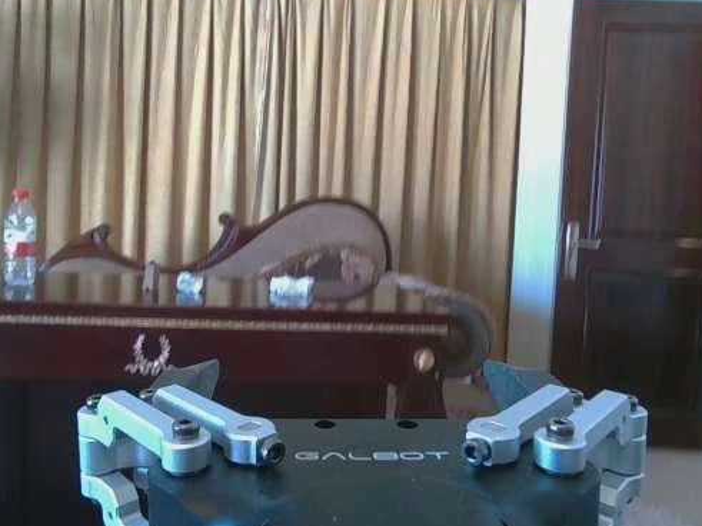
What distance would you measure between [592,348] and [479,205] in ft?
3.901

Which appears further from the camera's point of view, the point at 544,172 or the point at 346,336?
the point at 544,172

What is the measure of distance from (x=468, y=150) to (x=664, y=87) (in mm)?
1145

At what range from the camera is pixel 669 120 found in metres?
2.472

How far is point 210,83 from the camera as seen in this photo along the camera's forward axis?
120.21 inches

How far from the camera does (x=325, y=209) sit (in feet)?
8.819

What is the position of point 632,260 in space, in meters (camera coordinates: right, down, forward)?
(1.240, -0.011, 2.516)

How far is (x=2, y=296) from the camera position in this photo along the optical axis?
1.053m

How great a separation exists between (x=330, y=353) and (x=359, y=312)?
100 millimetres

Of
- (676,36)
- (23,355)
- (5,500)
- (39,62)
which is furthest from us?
(39,62)

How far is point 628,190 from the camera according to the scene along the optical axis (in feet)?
8.215

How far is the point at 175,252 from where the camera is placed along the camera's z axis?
3.099 metres

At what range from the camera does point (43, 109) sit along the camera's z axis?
2897 millimetres

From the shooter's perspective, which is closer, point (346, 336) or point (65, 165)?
point (346, 336)

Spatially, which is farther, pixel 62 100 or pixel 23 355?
pixel 62 100

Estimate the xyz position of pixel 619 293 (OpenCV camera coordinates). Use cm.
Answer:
(118.7, 13.4, 252.7)

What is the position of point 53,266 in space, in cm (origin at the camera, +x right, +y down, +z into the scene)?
(-132.9, 1.6, 243.9)

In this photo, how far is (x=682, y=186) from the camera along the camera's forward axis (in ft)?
8.152

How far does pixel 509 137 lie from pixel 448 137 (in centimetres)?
39.0

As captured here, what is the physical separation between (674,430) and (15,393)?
2.559m

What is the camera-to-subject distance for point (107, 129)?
2.970 m

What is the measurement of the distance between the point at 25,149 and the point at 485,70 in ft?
8.749

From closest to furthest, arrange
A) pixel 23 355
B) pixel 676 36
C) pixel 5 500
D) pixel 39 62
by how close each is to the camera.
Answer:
pixel 23 355 < pixel 5 500 < pixel 676 36 < pixel 39 62
